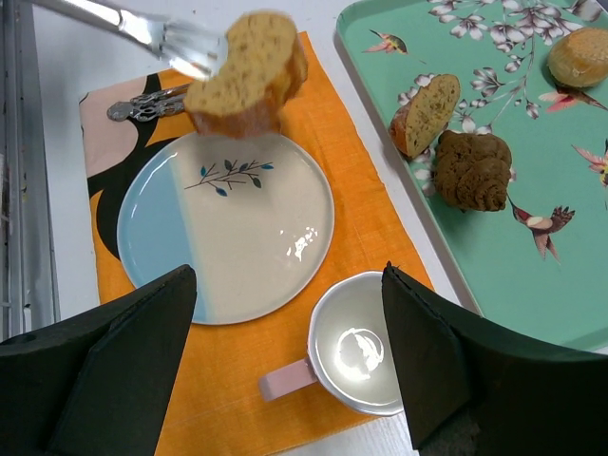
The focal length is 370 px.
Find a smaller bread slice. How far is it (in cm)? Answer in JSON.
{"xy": [419, 121], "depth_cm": 35.3}
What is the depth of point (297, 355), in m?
0.31
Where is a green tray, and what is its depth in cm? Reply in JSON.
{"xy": [547, 296], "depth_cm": 32.9}
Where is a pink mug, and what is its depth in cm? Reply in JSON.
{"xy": [349, 360], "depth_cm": 30.2}
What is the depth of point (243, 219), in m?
0.36
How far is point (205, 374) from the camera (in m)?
0.31
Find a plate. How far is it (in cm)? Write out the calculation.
Position in the image: (235, 209)
Edges: (118, 227), (332, 230)
Span in the image = sqrt((332 - 118)**2 + (230 - 227)**2) = 214 px
Real span ~ 20.5 cm
Distance from the camera = focal length * real span / span in the image = 370 * 20.5 / 214 = 35.4 cm
